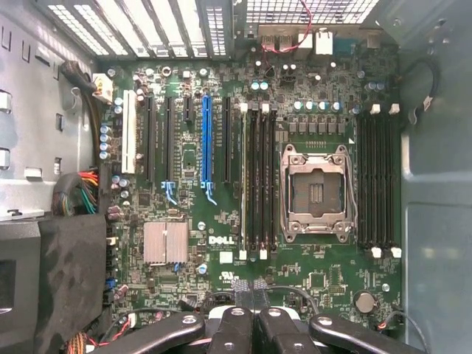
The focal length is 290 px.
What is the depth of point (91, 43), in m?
0.281
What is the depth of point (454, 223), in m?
0.238
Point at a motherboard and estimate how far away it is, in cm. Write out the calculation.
Location: (253, 166)
Opposite edges: (107, 187), (398, 183)
Size in the image = sqrt((398 - 107)^2 + (187 - 183)^2) = 291 px
Physical size: about 31.2 cm
Depth = focal length * physical size / size in the image = 290 * 31.2 / 291 = 31.1 cm
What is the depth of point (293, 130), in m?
0.308
